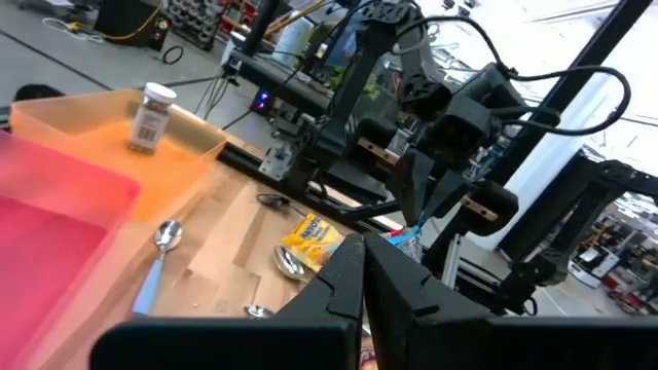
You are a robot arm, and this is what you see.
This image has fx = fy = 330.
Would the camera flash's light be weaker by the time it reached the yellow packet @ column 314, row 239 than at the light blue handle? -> yes
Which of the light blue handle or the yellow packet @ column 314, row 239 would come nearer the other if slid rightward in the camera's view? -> the light blue handle
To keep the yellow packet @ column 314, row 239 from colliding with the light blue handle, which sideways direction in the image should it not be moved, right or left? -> left
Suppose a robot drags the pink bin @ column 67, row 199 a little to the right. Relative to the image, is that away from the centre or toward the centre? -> toward the centre
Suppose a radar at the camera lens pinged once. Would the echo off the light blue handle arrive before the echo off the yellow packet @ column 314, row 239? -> yes
